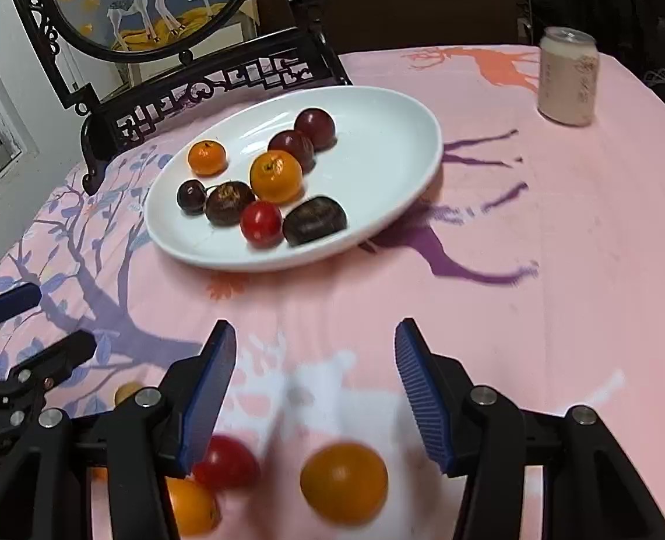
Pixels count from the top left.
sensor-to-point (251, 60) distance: 40.2 cm
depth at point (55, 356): 13.4 cm
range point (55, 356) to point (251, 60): 41.7 cm
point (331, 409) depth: 17.3 cm
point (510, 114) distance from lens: 30.8 cm
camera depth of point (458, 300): 19.7 cm
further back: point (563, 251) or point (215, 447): point (563, 251)
